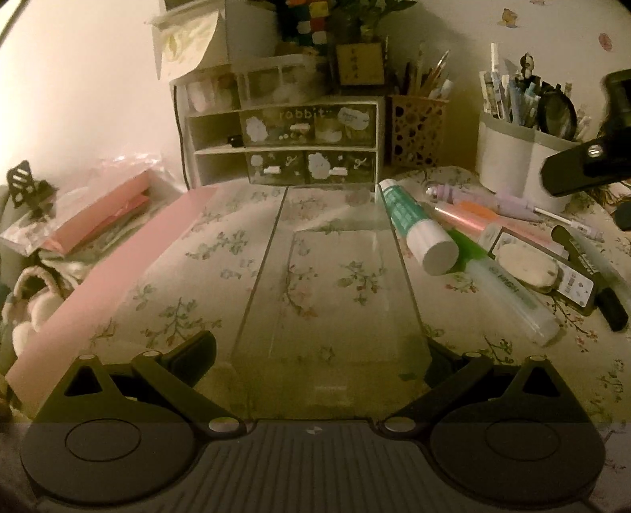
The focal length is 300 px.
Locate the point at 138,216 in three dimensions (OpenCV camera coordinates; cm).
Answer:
(-33.0, -7.8, 48.5)

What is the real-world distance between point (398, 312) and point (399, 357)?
0.03 metres

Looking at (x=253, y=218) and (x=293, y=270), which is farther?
(x=253, y=218)

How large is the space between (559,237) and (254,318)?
0.28 meters

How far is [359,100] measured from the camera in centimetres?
26.7

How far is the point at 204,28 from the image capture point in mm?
203

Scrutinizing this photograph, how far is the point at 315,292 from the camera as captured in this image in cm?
19.5

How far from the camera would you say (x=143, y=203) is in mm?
500

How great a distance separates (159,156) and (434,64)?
0.51 m

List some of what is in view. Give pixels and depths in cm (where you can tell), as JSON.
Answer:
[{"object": "glue stick", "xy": [418, 229], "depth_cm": 20.5}, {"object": "clear box", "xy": [330, 286]}]

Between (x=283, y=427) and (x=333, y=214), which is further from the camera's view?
(x=333, y=214)

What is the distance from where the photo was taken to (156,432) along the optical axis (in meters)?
0.05

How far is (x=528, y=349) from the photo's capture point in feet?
0.45

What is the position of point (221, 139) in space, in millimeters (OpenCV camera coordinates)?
(-119, -150, 349)

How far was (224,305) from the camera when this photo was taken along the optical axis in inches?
7.44

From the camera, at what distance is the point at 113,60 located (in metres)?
0.41

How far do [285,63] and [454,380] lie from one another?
0.28 meters

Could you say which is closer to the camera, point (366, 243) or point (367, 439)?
point (367, 439)
